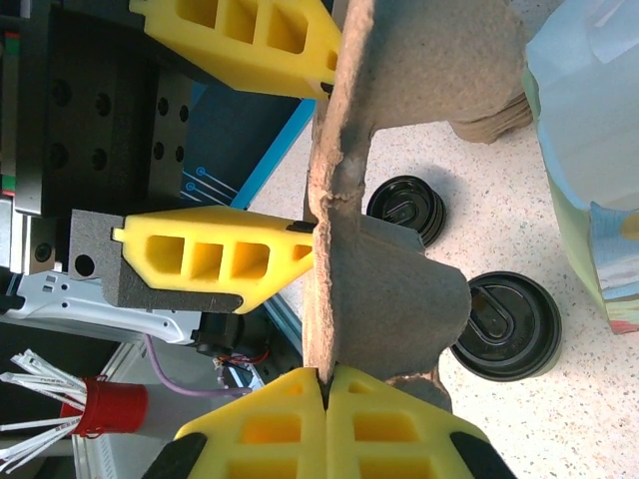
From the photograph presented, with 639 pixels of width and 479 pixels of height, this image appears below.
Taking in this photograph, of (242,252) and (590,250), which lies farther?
(590,250)

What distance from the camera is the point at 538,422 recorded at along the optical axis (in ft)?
1.204

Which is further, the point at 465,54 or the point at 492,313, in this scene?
the point at 492,313

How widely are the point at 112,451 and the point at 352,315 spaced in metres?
0.905

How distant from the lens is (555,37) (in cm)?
21.1

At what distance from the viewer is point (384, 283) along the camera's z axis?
0.322 ft

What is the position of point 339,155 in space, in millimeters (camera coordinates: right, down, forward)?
(4, -19, 82)

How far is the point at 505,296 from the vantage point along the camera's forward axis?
31.0 cm

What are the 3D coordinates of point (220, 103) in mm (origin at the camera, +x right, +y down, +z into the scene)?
(-188, -262, 726)

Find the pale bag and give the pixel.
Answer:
(589, 131)

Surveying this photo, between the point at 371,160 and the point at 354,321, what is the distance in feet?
1.813

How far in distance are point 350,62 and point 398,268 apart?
0.054m

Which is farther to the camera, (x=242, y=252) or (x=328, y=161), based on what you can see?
(x=242, y=252)

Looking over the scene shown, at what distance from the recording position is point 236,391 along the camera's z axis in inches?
24.02

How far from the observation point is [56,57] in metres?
0.096

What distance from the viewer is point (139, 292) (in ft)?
0.355

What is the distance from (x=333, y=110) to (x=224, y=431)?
0.060m

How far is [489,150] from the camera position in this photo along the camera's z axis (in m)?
0.499
